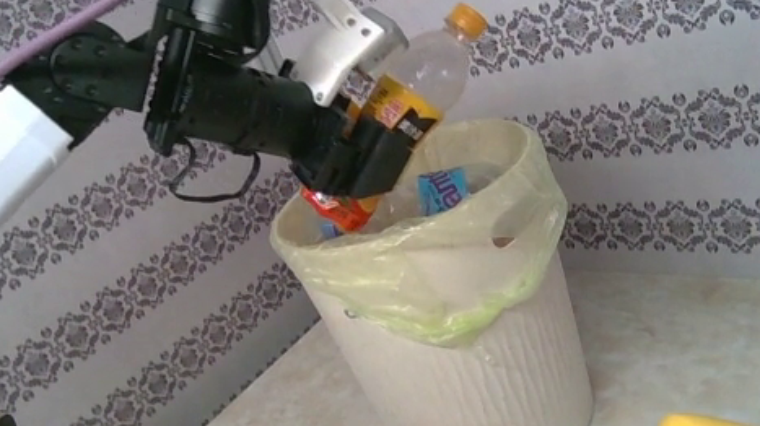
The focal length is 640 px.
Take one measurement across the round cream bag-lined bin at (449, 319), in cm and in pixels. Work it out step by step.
Real size ≈ 21.6 cm
Edge pixels: (351, 367), (560, 265)
Size in the image = √((560 − 351)² + (367 − 265)²) = 233 px
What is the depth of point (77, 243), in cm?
86.5
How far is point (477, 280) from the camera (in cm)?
51.3
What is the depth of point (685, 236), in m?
0.763
